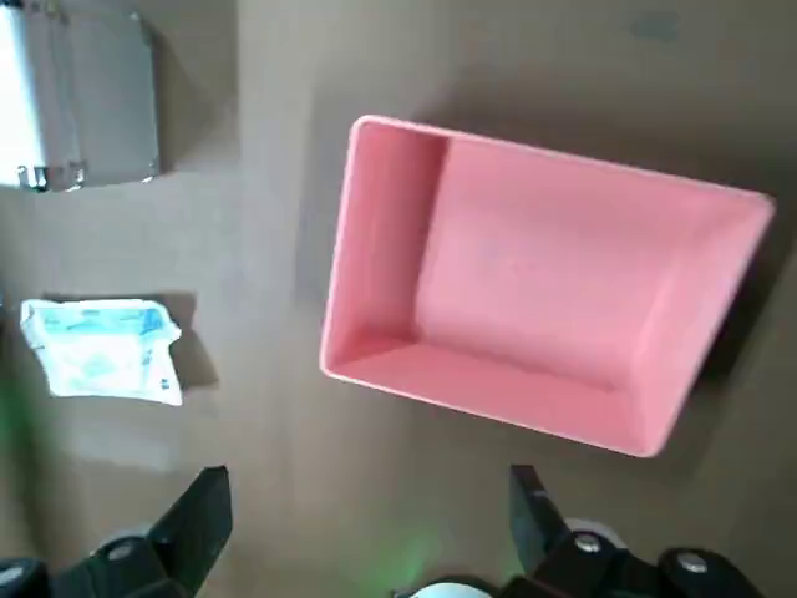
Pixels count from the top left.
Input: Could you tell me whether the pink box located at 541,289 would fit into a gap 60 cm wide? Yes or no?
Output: Yes
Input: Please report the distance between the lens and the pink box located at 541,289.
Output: The camera is 0.499 m from the pink box located at 541,289.
